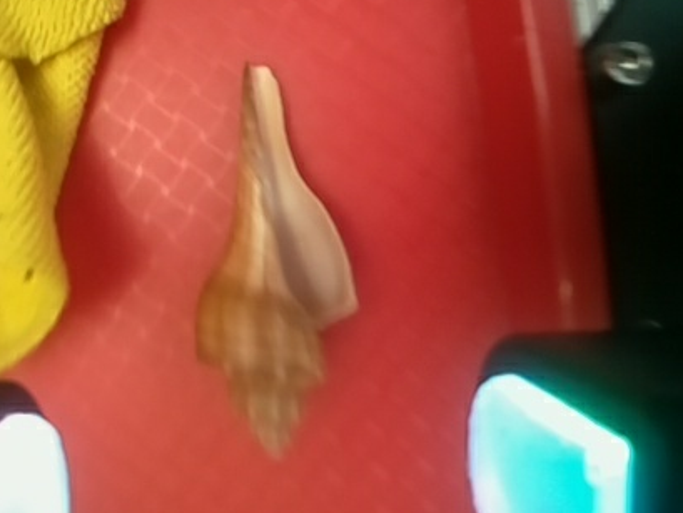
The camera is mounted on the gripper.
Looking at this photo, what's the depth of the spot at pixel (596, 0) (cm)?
Close to 13.2 centimeters.
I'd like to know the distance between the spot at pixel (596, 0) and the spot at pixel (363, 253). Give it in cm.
They're about 8.2 centimeters apart.
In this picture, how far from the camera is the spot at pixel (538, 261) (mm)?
It's about 137 millimeters away.
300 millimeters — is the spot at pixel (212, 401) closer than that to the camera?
yes
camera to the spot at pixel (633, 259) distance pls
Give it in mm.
Around 130 millimeters.
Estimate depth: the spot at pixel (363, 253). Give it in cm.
I'd estimate 14.4 centimeters.
